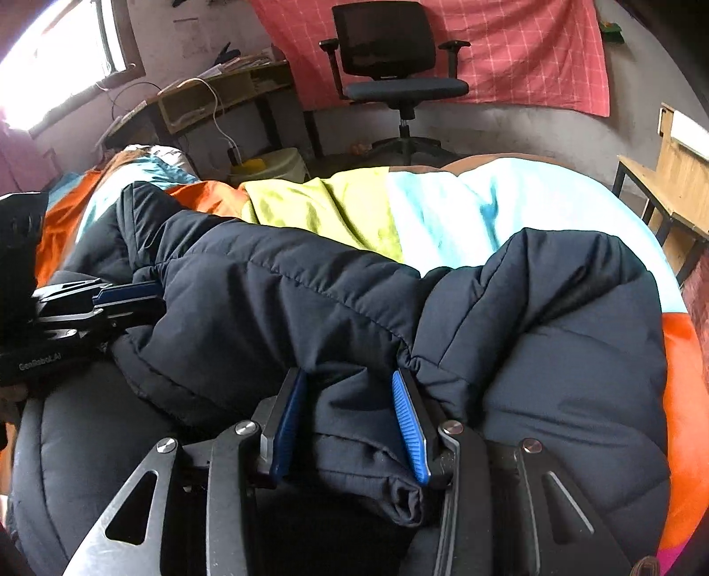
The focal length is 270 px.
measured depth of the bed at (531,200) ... 18.4 centimeters
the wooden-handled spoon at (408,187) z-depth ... No wooden-handled spoon in view
